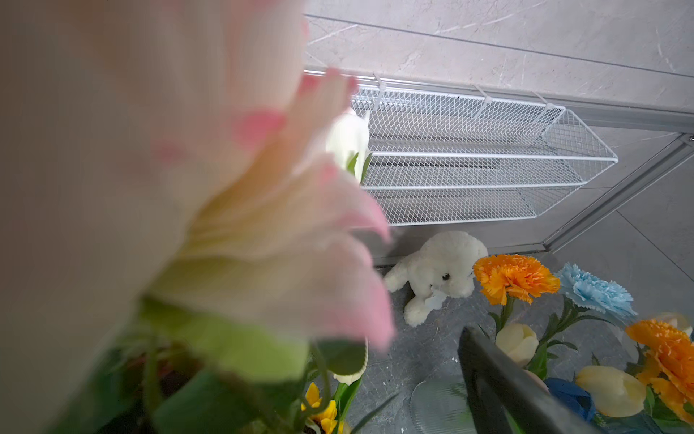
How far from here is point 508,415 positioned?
0.071 meters

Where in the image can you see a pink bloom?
(225, 187)

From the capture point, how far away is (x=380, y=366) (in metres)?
0.486

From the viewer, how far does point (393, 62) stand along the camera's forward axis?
29.7cm

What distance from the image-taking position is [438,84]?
1.083ft

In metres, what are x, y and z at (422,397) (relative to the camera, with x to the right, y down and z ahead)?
(0.139, 0.325, 0.444)

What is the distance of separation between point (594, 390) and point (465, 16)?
36.9cm

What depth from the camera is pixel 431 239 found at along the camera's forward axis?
1.487ft

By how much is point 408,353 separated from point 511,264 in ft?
1.143

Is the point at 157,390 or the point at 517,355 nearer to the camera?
the point at 157,390

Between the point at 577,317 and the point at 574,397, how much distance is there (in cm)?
9.1

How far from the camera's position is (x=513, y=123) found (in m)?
0.369

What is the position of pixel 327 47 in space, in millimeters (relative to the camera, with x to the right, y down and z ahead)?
(-21, -168, 272)

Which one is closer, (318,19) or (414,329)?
(318,19)

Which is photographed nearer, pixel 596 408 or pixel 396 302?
pixel 596 408

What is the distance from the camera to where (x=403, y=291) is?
59.7 cm

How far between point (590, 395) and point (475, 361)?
0.761ft

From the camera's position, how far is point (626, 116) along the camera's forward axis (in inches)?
16.74
